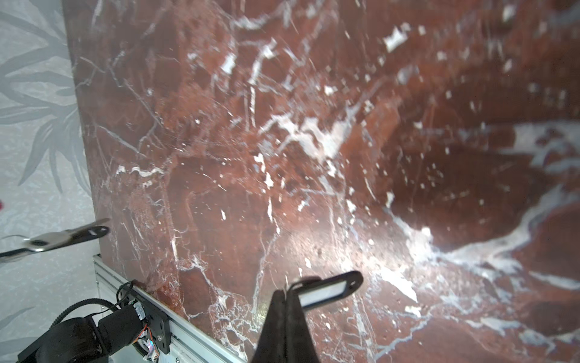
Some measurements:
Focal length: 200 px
distance from camera to the spot at (44,107):
51.8 cm
the spot at (385,253) camera depth:
15.3 cm
depth to the spot at (65,97):
54.6 cm
camera depth of the spot at (77,320):
34.1 cm
